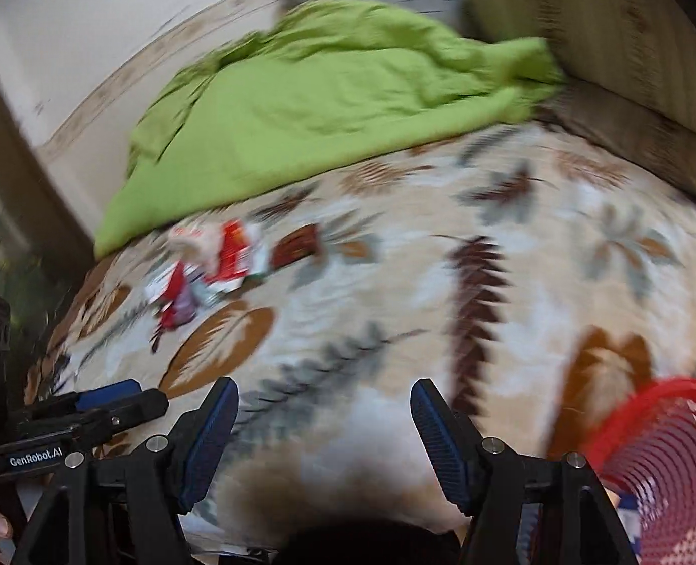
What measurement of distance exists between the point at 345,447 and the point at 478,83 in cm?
69.1

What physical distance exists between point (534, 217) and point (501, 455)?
0.316 meters

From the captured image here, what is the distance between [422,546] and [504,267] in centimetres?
23.9

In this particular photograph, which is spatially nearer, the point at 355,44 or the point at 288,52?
the point at 355,44

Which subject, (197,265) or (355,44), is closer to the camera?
(197,265)

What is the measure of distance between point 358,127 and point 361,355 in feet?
1.677

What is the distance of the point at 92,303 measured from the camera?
0.521 m

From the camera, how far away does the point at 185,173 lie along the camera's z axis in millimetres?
616

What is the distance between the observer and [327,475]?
0.612 ft

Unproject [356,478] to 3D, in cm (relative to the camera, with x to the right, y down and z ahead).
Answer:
(0.8, 13.4, 18.1)

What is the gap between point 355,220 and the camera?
417 mm

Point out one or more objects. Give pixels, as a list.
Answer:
- red basket (671, 477)

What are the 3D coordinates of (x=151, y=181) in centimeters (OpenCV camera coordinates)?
(-48.2, -26.1, 62.5)

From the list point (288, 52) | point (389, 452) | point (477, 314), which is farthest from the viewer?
point (288, 52)

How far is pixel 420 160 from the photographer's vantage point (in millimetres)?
503

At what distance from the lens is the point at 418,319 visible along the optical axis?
0.254 m

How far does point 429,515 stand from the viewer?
0.518 feet

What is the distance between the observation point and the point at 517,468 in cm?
6.1
